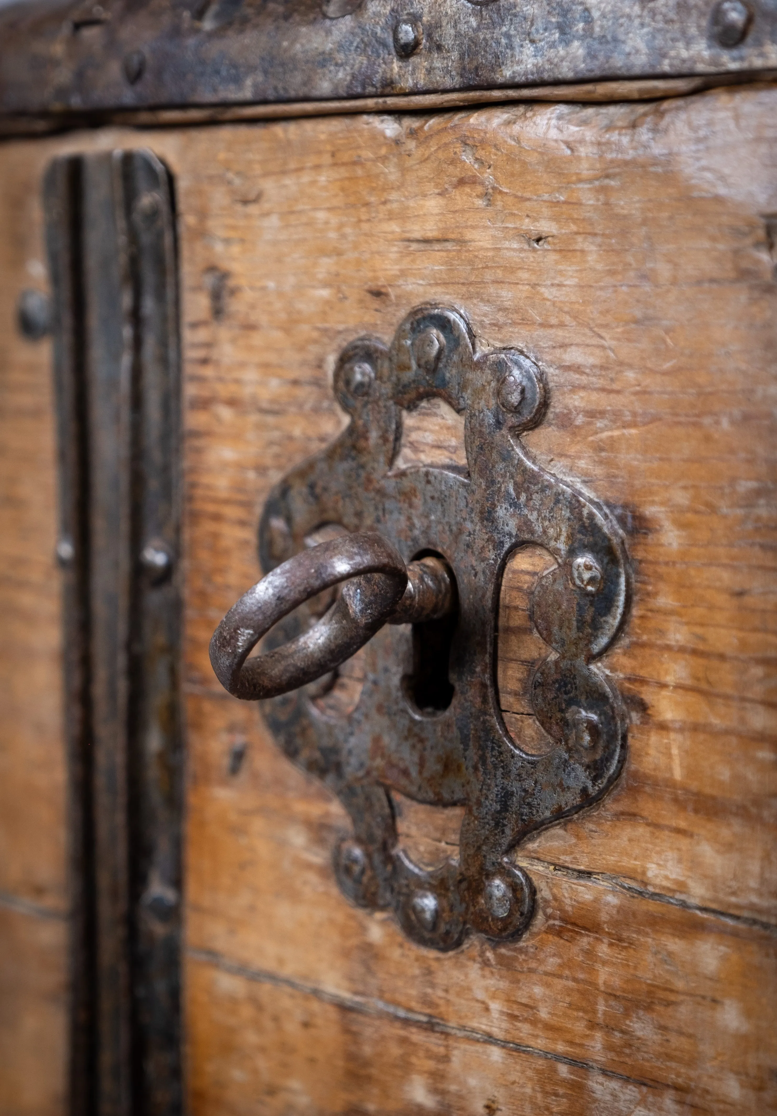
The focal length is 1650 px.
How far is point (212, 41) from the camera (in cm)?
37.6
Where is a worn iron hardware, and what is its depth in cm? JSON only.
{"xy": [440, 654], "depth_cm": 36.7}
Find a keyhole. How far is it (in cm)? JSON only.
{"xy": [432, 658], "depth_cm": 36.6}
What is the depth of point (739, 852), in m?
0.33
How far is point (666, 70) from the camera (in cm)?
31.4
